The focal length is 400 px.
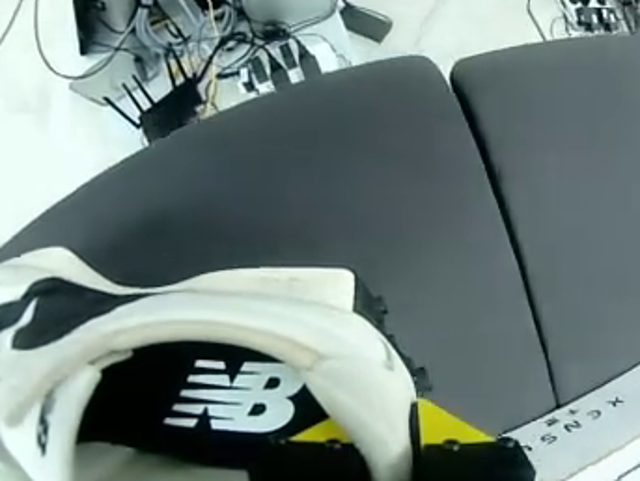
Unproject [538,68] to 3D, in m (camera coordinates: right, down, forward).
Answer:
(0.214, -0.182, 0.329)

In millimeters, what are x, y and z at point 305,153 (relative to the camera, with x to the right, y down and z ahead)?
(-15, -79, 355)

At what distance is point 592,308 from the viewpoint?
32.0cm

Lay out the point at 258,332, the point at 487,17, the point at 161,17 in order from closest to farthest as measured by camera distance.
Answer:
the point at 258,332 < the point at 161,17 < the point at 487,17

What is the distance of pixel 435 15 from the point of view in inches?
42.52

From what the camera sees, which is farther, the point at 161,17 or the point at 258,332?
the point at 161,17

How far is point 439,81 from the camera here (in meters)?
0.342

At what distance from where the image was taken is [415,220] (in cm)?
34.3

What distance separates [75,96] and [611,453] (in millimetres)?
1732

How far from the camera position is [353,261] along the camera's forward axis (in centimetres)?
34.9

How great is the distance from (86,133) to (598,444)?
1.570m

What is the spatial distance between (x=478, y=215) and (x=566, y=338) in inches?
6.09

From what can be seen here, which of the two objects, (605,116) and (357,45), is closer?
(605,116)

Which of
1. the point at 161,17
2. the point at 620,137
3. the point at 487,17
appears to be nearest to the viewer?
the point at 620,137

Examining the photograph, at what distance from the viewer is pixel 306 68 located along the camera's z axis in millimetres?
974

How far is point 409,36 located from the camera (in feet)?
3.571

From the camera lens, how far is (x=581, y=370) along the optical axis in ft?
1.051

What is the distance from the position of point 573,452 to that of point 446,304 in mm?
183

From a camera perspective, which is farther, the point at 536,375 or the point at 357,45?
the point at 357,45

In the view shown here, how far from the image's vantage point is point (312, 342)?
0.320ft

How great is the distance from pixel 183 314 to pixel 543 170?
1.140ft

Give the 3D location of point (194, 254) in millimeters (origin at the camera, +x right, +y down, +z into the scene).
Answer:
(-121, 12, 367)

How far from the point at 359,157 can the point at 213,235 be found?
0.153 metres
